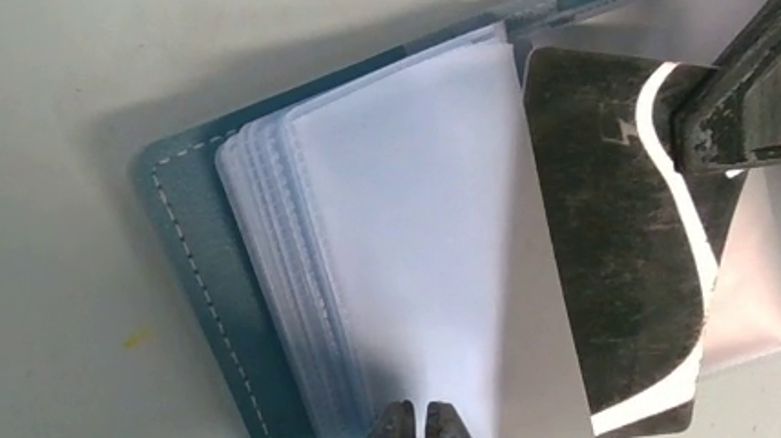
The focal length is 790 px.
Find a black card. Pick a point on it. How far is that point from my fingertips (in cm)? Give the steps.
Where the fingertips would meet: pixel (419, 421), depth ≈ 14.9 cm
Black card: pixel (641, 216), depth ≈ 16.7 cm
Forward = object depth - fingertip depth = 16.7 - 14.9 = 1.8 cm
Right of the fingertips ≈ 4.7 cm
Down from the fingertips ≈ -4.1 cm
Total distance = sqrt(forward^2 + right^2 + down^2) = sqrt(1.8^2 + 4.7^2 + (-4.1)^2) = 6.5 cm
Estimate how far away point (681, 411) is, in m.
0.185
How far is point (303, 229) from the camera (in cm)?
13.2
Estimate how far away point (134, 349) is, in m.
0.129
